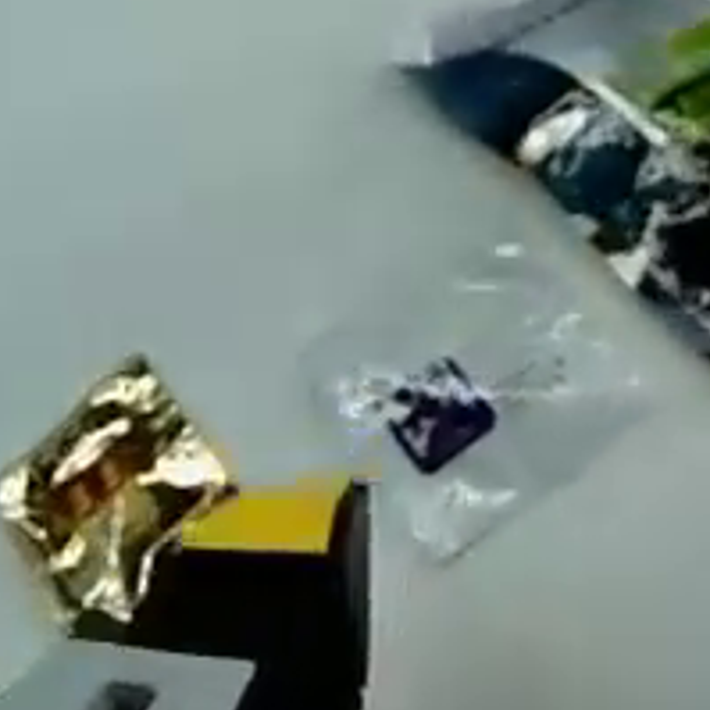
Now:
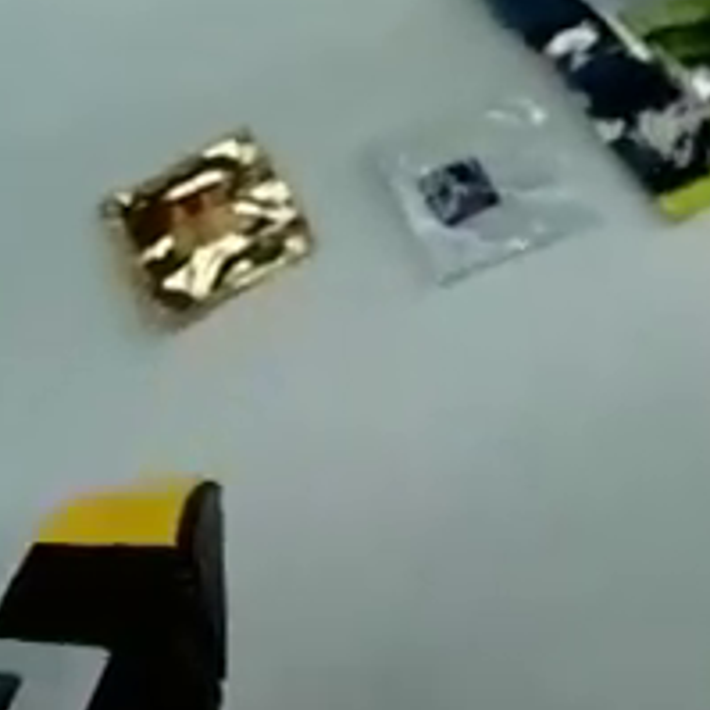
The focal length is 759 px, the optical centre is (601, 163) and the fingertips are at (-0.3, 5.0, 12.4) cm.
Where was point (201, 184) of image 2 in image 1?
[98, 448]
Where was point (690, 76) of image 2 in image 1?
out of view
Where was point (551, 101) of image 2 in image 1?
[543, 235]
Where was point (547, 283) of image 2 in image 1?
[584, 539]
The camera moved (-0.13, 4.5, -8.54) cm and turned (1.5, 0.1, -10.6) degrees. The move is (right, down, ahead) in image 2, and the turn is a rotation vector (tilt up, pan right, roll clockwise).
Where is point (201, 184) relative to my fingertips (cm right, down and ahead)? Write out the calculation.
In image 1: (98, 448)
Lens distortion: too large to triangulate
Depth ≈ 23.8 cm
Right of the camera ≈ -14.0 cm
Down from the camera ≈ 0.7 cm
Offset = (right, down, depth) − fingertips = (-14.0, 0.7, 23.8) − (-0.3, 5.0, 12.4) = (-13.7, -4.3, 11.4) cm
Would closing now pinch that exact spot? no
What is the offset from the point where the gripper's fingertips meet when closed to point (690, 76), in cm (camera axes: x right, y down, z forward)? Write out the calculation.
In image 1: out of view, so can't triangulate
Depth ≈ 30.2 cm
Right of the camera = (x − centre x) × depth / focal length = (690 − 601) × 30.2 / 759 = 3.5 cm
Down from the camera = (y − centre y) × depth / focal length = (76 − 163) × 30.2 / 759 = -3.5 cm
Offset = (right, down, depth) − fingertips = (3.5, -3.5, 30.2) − (-0.3, 5.0, 12.4) = (3.8, -8.5, 17.8) cm
Would closing now pinch that exact spot? no
